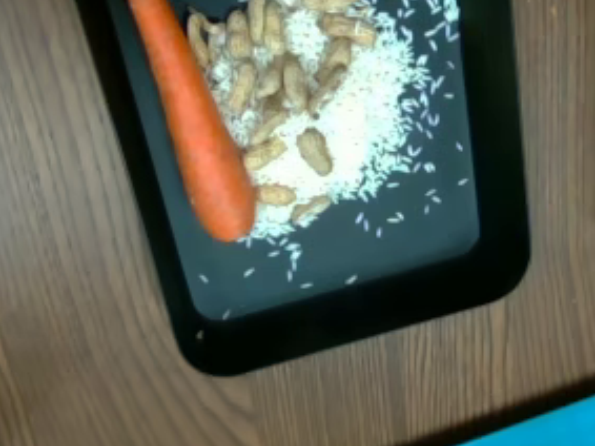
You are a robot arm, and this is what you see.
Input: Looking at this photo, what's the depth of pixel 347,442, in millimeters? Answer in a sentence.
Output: Pixel 347,442 has a depth from the camera of 422 mm.
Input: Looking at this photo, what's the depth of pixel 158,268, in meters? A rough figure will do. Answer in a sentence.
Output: In camera coordinates, pixel 158,268 has a depth of 0.36 m.
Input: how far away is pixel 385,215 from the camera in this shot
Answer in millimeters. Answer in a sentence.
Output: From the lens, pixel 385,215 is about 373 mm away.
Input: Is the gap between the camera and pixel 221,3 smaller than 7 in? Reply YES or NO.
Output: NO
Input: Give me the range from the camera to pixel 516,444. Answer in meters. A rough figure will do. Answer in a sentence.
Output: From the viewpoint of this photo, pixel 516,444 is 0.45 m away.
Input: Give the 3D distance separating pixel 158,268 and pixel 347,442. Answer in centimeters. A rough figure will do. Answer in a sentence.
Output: The segment joining pixel 158,268 and pixel 347,442 has a length of 17 cm.
